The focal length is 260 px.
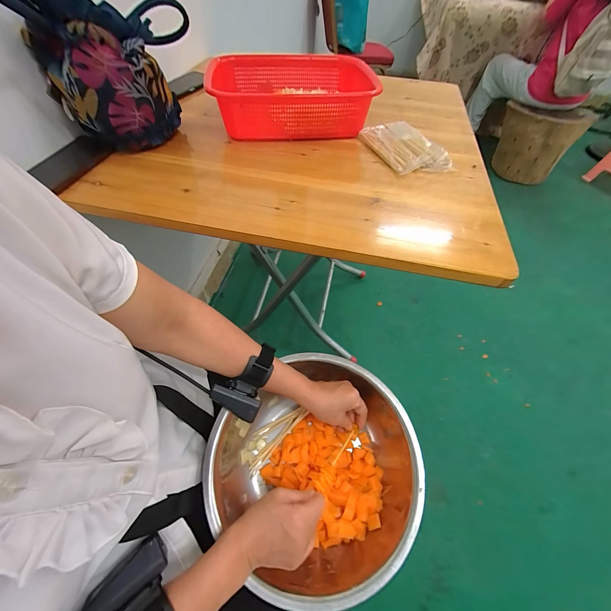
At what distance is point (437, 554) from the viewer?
0.751 metres

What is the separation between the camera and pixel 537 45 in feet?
4.983

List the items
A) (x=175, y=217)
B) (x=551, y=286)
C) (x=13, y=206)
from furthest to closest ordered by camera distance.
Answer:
(x=551, y=286), (x=175, y=217), (x=13, y=206)

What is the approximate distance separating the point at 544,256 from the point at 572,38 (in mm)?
1068

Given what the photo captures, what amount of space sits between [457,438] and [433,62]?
216.6cm

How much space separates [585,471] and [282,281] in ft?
3.886

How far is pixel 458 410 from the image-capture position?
955mm

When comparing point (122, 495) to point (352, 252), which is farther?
point (352, 252)

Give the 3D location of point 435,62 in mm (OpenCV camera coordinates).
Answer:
(835, -1554, 1678)

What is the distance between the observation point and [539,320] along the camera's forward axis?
116.6 cm

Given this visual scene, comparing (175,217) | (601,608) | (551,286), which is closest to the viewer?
(175,217)

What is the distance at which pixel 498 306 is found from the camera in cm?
121.4

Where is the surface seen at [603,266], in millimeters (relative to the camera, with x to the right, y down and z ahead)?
(1561, -205, 1374)

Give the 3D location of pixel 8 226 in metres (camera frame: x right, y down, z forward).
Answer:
(-0.174, -0.046, 0.154)

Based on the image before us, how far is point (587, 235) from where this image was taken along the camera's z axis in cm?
147.8

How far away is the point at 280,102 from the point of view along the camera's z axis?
0.468 m

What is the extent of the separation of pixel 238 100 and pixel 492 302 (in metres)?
1.298

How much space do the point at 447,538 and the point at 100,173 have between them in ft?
4.031

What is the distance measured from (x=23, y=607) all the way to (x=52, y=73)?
63.2cm

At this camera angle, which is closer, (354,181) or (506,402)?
(354,181)

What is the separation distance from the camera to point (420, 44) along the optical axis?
200.2cm

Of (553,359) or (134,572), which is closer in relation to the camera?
(134,572)

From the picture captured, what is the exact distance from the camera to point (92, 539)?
0.175 m
